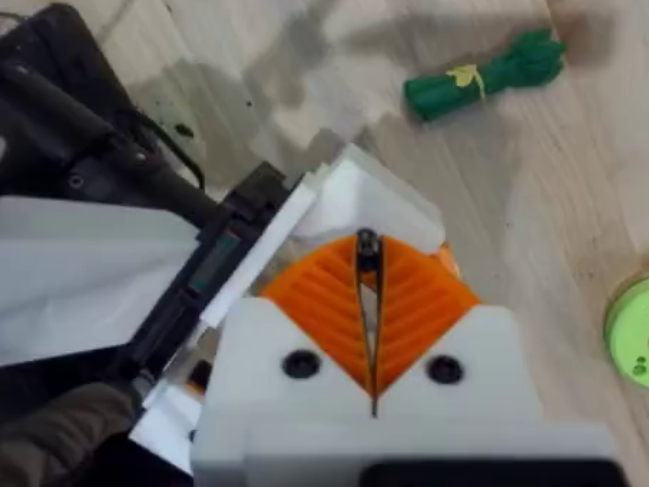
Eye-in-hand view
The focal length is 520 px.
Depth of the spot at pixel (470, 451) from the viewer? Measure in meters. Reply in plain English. The distance between the camera and the spot at pixel (470, 451) comes out to 0.101m.
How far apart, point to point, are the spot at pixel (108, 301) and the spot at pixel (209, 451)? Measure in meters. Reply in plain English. The vector from the spot at pixel (108, 301) to the spot at pixel (209, 451) has a length of 0.094m.
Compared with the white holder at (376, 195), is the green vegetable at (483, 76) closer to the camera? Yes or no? no
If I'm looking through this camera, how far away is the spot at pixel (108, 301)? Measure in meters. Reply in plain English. The spot at pixel (108, 301) sits 0.190m from the camera.
